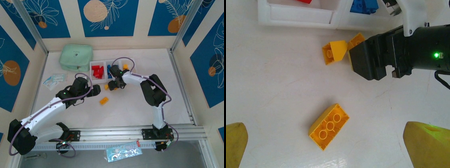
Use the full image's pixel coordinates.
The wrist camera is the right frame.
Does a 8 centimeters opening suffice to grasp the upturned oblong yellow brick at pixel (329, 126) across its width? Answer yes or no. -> yes
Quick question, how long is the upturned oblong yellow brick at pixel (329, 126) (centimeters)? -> 6.3 centimeters
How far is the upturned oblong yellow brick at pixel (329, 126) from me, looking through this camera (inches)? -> 9.2 inches
